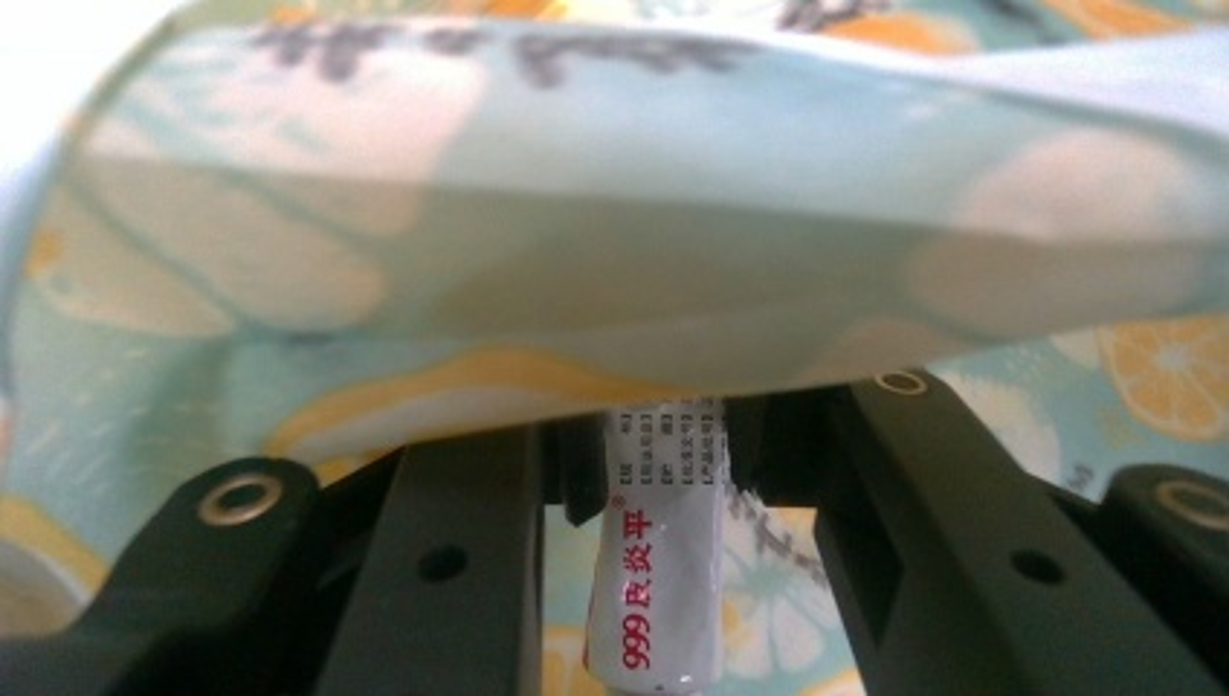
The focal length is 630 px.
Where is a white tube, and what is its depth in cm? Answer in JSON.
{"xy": [653, 607], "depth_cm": 9.2}
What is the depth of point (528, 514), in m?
0.06
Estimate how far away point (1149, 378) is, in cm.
17.6
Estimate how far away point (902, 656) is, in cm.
6.3
